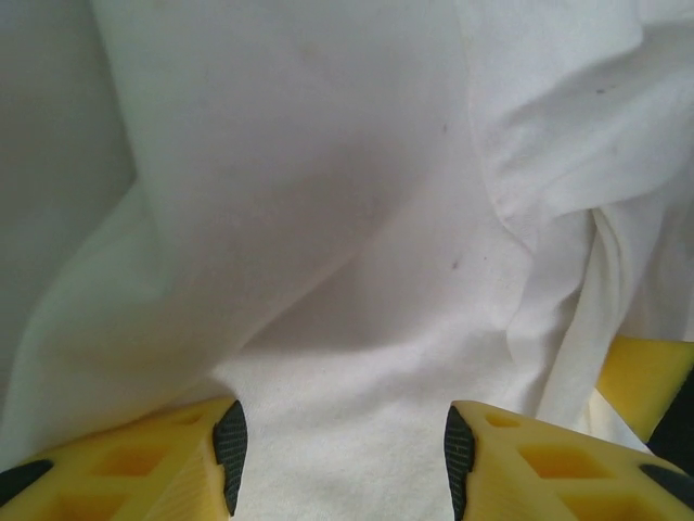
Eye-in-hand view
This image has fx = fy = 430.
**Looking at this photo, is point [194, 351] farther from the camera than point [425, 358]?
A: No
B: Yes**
A

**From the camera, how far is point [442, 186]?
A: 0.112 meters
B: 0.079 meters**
A

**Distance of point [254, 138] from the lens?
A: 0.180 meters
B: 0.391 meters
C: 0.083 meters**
C

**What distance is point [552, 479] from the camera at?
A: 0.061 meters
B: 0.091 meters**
A

